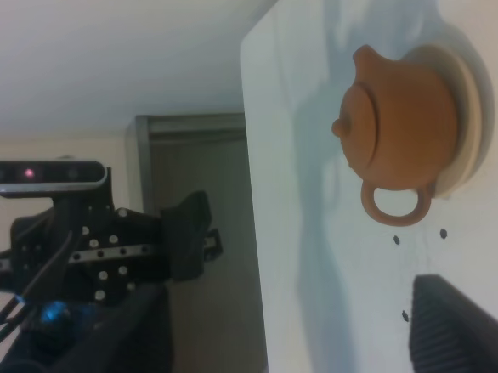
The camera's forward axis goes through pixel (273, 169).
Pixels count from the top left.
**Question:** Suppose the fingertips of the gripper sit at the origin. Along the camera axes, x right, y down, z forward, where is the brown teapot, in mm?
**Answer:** (73, -57, 202)

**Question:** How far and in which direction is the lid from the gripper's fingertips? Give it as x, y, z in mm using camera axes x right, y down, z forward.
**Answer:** (50, -56, 209)

